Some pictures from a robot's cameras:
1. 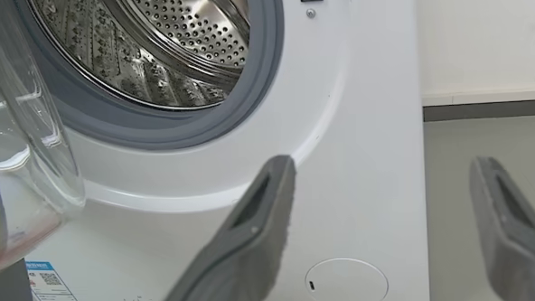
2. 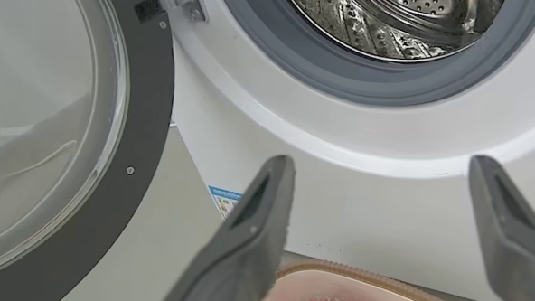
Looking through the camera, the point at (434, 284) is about 22 inches away.
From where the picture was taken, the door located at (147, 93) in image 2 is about 20 inches away.
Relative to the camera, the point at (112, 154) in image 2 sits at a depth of 20 inches.
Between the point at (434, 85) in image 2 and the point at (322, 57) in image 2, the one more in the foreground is the point at (434, 85) in image 2.
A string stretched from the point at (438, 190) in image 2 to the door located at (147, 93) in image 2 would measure 13 inches.
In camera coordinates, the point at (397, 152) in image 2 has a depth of 19 inches.
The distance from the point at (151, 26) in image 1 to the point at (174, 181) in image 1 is 17 inches.
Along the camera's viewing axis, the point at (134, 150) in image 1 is 23 inches out.
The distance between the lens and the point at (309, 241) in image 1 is 23 inches.
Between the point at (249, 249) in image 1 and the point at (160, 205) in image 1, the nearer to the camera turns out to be the point at (249, 249) in image 1.
